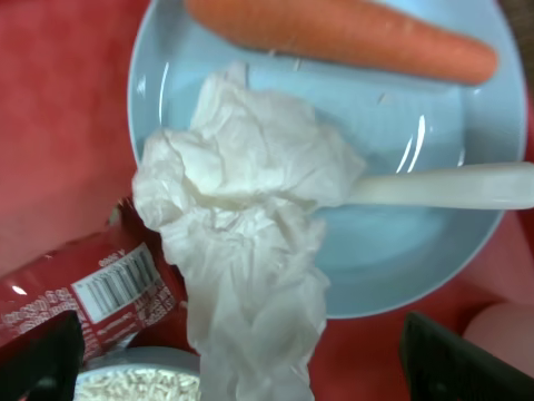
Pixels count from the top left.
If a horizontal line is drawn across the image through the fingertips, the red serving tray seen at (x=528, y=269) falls above it.
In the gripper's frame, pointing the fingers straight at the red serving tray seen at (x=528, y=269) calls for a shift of 15.7 cm to the right and 4.7 cm down.
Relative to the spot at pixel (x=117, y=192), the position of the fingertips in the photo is lower.
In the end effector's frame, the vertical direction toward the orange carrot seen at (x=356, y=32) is up.
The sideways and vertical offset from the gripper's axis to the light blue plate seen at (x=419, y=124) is 9.0 cm to the right and 2.7 cm up.
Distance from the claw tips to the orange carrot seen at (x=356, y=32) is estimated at 13.2 cm.
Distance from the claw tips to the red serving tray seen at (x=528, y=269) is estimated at 18.7 cm.
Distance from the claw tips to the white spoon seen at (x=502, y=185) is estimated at 14.0 cm.
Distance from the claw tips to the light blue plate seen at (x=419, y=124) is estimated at 14.5 cm.
